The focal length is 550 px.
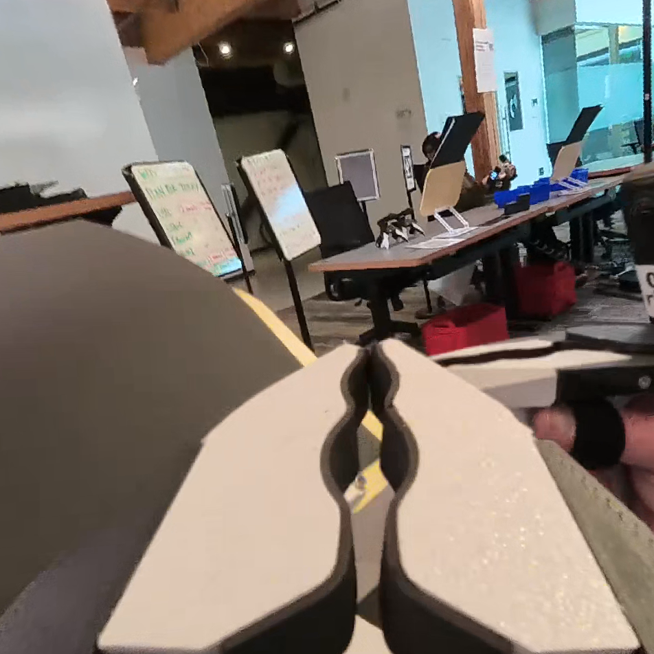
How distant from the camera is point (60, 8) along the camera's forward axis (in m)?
4.47

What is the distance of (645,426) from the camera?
221 mm

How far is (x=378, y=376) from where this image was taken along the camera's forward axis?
115mm

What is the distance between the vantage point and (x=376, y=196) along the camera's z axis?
3860 mm

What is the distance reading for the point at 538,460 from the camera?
85 mm

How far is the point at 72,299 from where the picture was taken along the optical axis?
47.5 centimetres
